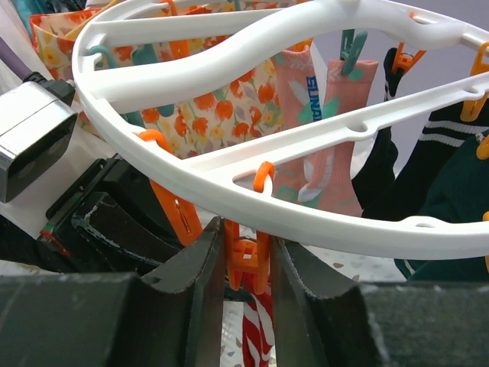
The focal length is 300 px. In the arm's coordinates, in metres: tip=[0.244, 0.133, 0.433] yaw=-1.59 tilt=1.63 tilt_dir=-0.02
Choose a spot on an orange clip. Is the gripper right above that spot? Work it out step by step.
Orange clip: at (180, 212)
Where the gripper would land: (247, 224)
Gap right in the picture ~ -0.029 m
Gap up in the picture ~ -0.002 m
Picture right, in the arm's axes = (cos(yaw), sin(yaw)) = (cos(-1.59), sin(-1.59)) = (-0.019, -1.000)
Picture up, in the arm's axes = (-sin(yaw), cos(yaw)) = (1.000, -0.019)
Move = gap right * picture right + gap up * picture up = -0.029 * (-0.019, -1.000) + (-0.002) * (1.000, -0.019) = (-0.001, 0.029) m
Goal = tip + move = (0.244, 0.133) + (-0.001, 0.029) = (0.243, 0.162) m
Distance to move = sqrt((-0.001)**2 + 0.029**2) = 0.029 m
Lined up (within 0.02 m)? 0.029 >= 0.02, so no
